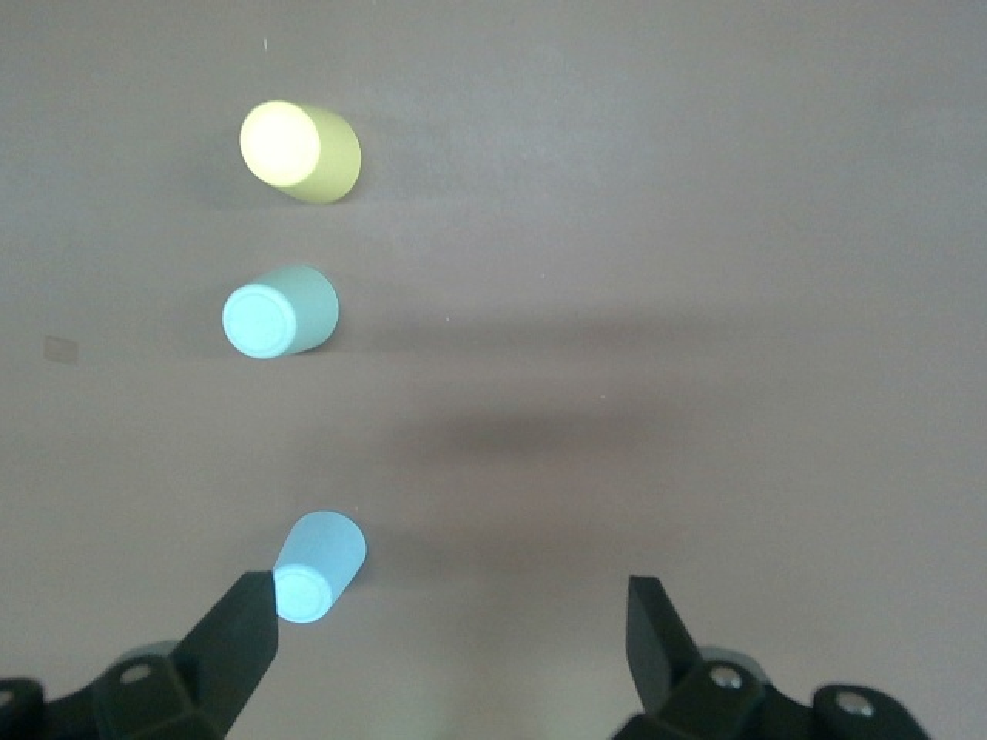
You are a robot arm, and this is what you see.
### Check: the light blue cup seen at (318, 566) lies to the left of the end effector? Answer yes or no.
yes

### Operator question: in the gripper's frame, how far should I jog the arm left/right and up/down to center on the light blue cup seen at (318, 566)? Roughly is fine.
14cm left and 14cm down

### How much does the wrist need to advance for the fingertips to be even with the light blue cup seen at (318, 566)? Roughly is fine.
33cm

